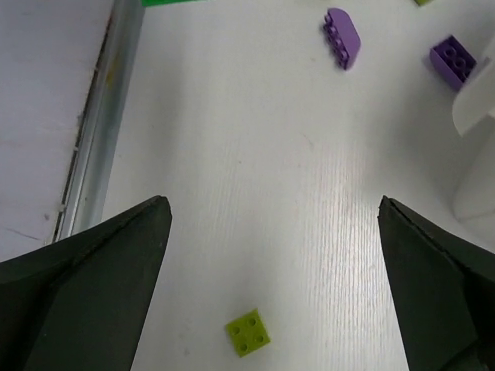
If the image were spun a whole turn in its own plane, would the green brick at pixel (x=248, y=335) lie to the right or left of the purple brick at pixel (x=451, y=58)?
left

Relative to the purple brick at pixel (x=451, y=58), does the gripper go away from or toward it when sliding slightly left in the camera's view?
away from

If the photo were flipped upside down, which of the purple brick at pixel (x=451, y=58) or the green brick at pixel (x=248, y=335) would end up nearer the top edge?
the green brick

